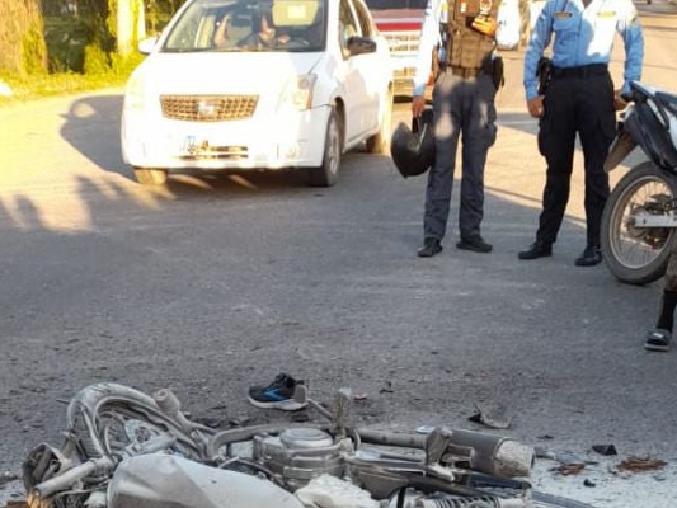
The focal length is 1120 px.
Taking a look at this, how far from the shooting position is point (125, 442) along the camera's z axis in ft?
11.1

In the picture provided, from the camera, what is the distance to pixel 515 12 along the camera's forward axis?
314 inches

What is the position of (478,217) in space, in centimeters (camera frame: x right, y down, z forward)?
(100, -26, 810)

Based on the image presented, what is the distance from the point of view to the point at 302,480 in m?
3.07

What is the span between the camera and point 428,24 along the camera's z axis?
8.04 m

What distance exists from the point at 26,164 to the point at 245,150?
3445 mm

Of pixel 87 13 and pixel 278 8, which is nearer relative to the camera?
pixel 278 8

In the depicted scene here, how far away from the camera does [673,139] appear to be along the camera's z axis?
6.73 m

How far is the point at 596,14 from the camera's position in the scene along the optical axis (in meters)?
7.35

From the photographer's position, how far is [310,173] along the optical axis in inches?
420

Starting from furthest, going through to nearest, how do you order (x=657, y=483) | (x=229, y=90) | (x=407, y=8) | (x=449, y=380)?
(x=407, y=8) > (x=229, y=90) > (x=449, y=380) > (x=657, y=483)

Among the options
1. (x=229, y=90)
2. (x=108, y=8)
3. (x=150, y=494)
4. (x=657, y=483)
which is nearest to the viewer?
(x=150, y=494)

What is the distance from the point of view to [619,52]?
87.7 ft

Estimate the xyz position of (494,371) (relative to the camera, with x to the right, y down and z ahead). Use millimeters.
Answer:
(763, 574, 5519)

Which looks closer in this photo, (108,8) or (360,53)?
(360,53)

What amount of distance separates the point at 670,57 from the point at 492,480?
25019mm

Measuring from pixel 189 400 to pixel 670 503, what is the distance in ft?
6.95

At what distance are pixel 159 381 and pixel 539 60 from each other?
367 cm

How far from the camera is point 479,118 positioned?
788cm

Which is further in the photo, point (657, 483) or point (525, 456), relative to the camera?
point (657, 483)

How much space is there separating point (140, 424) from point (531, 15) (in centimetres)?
2562

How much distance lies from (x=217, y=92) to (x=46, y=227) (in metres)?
2.18

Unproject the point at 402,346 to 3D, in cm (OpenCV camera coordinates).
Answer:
(33, 48, 592)
